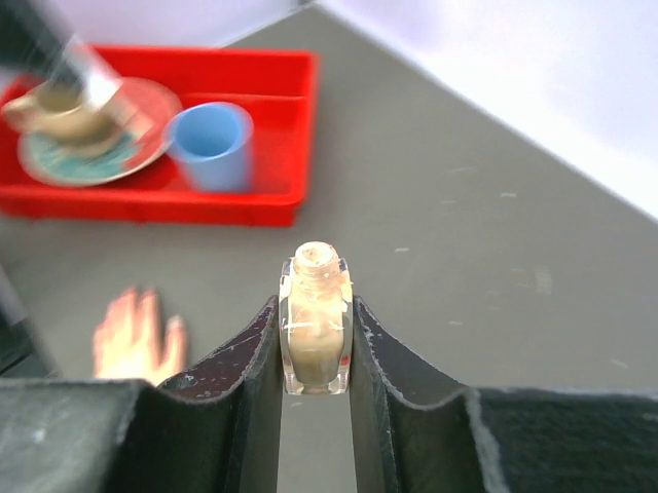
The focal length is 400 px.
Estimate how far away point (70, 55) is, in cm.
20.2
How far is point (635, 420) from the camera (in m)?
0.033
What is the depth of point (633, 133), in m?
0.546
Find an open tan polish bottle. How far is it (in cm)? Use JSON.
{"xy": [315, 327], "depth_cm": 10.9}
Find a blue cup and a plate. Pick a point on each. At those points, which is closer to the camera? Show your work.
Blue cup: pixel (213, 144), depth ≈ 50.0 cm
Plate: pixel (74, 165), depth ≈ 57.0 cm
Compare the depths: 50.0 < 57.0
Closer: blue cup
